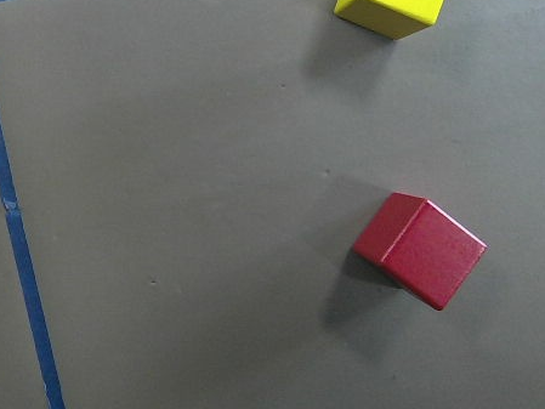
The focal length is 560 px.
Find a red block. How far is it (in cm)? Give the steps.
Location: (410, 239)
Endpoints: (396, 279), (445, 212)
Span in the image = sqrt((445 - 396)^2 + (279 - 212)^2) = 83 px
True span: about 4.9 cm
Depth = focal length * true span / span in the image = 560 * 4.9 / 83 = 33.1 cm
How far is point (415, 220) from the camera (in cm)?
33.4
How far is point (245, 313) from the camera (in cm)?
37.2
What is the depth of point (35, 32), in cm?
36.1
